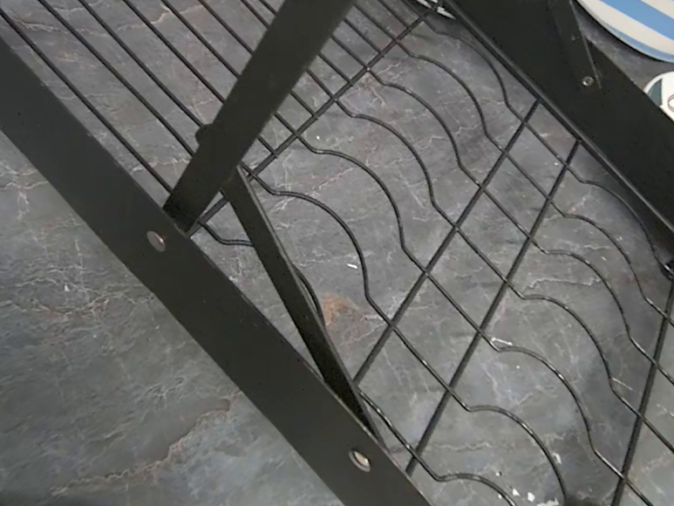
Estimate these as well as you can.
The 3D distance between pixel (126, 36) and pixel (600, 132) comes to 28.5 cm.
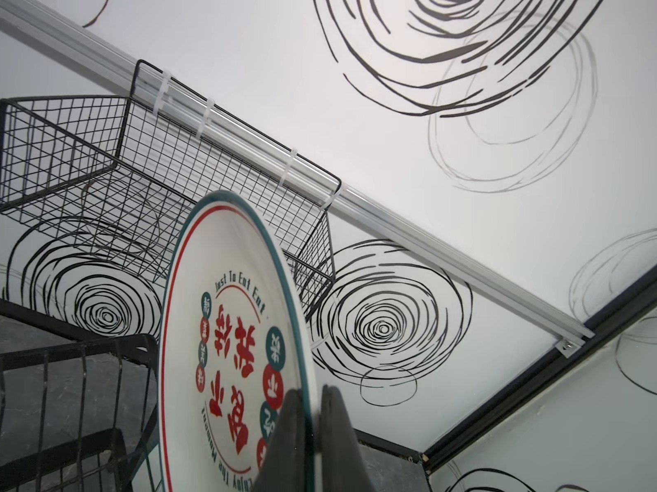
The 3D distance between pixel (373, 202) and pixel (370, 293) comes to 16.9 cm.
